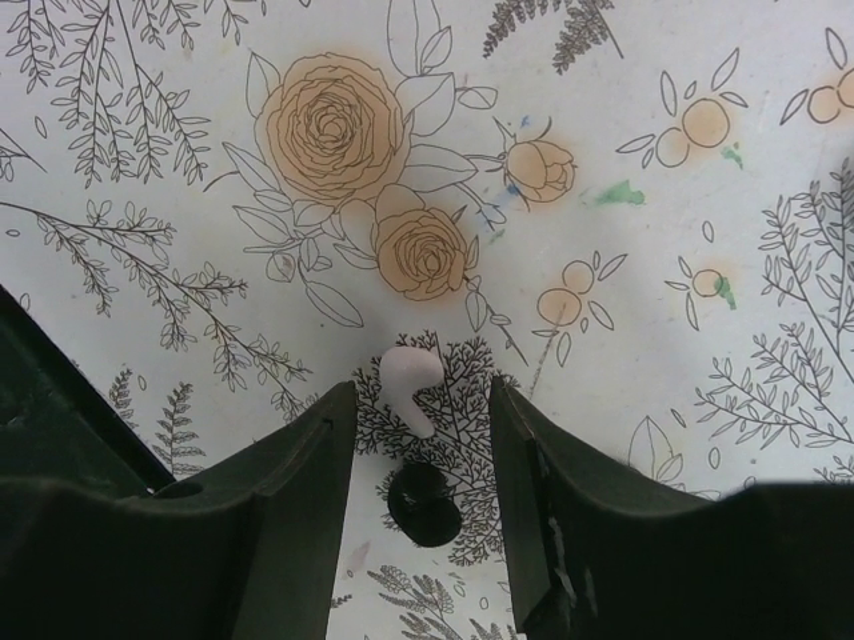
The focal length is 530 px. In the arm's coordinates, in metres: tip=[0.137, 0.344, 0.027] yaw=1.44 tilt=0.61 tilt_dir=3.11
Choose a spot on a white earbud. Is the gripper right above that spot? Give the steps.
White earbud: at (408, 383)
Spot straight below the gripper: (426, 376)
Error right in the image ~ -0.005 m
Error up in the image ~ -0.003 m
Image right, in the arm's axes = (cos(yaw), sin(yaw)) = (cos(1.44), sin(1.44)) = (0.130, 0.991)
Image up, in the arm's axes = (-sin(yaw), cos(yaw)) = (-0.991, 0.130)
Move = error right * image right + error up * image up = -0.005 * (0.130, 0.991) + (-0.003) * (-0.991, 0.130) = (0.002, -0.005) m
New position = tip + move = (0.137, 0.344) + (0.002, -0.005) = (0.139, 0.339) m
Distance to move = sqrt(0.002**2 + (-0.005)**2) = 0.005 m
Lined up (within 0.02 m)? 0.005 < 0.02, so yes
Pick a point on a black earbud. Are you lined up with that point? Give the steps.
Black earbud: at (423, 503)
Spot straight below the gripper: (426, 376)
Error right in the image ~ 0.000 m
Error up in the image ~ -0.042 m
Image right, in the arm's axes = (cos(yaw), sin(yaw)) = (cos(1.44), sin(1.44)) = (0.130, 0.991)
Image up, in the arm's axes = (-sin(yaw), cos(yaw)) = (-0.991, 0.130)
Move = error right * image right + error up * image up = 0.000 * (0.130, 0.991) + (-0.042) * (-0.991, 0.130) = (0.042, -0.005) m
New position = tip + move = (0.137, 0.344) + (0.042, -0.005) = (0.179, 0.339) m
Distance to move = sqrt(0.042**2 + (-0.005)**2) = 0.042 m
Lined up (within 0.02 m)? 0.042 >= 0.02, so no
